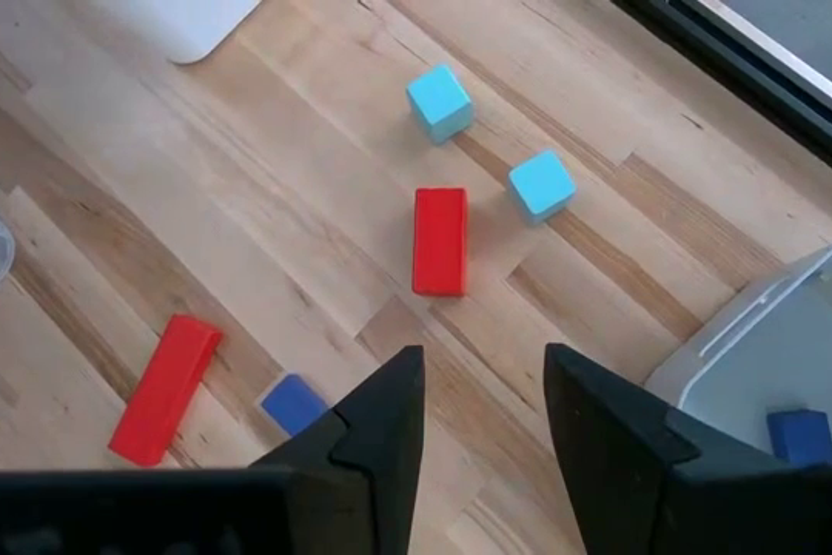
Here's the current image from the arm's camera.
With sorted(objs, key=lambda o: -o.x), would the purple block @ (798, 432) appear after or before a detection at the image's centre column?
before
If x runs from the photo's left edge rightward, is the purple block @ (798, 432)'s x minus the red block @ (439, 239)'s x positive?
yes
